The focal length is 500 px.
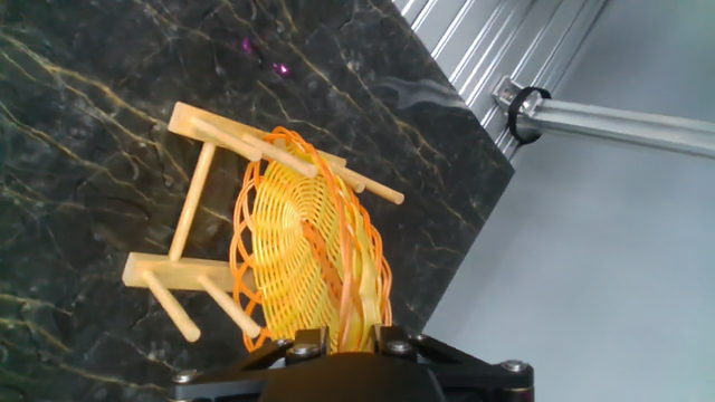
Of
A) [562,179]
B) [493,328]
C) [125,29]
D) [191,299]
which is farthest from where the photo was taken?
[562,179]

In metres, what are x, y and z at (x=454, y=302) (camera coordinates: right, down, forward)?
(0.148, 0.167, 0.799)

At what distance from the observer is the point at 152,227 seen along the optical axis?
0.38m

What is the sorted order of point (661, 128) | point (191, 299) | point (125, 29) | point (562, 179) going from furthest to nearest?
point (562, 179), point (661, 128), point (191, 299), point (125, 29)

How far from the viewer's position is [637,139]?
497 millimetres

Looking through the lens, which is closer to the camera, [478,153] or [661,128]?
[661,128]

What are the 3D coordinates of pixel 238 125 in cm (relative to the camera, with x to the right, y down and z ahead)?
(-9.5, -5.5, 39.1)

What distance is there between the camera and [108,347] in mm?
382

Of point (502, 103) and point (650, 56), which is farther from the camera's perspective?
point (650, 56)

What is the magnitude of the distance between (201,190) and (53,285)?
0.388 feet

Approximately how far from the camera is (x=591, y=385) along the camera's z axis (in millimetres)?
631

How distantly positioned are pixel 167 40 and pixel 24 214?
0.484ft

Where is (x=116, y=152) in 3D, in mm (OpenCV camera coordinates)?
(-168, -30, 350)

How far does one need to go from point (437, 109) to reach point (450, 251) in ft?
0.59

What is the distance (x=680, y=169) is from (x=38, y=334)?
2.516 feet

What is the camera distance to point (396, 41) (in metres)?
0.48

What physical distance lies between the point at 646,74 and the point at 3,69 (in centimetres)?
86.1

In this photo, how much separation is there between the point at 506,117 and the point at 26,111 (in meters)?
0.49

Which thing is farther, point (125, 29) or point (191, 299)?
point (191, 299)

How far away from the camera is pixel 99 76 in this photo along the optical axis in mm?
332

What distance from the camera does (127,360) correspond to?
1.293 ft

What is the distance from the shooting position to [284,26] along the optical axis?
15.85 inches

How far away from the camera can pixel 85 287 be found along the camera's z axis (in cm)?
36.0
